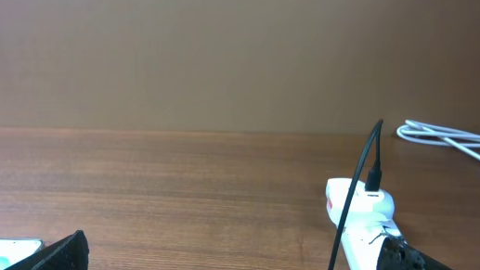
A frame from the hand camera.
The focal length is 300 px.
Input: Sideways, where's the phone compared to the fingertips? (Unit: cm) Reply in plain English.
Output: Just about 25 centimeters left.
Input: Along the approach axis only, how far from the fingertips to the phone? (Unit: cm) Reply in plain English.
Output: The phone is 17 centimeters ahead.
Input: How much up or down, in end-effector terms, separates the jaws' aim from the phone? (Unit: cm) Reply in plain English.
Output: 18 centimeters down in the wrist view.
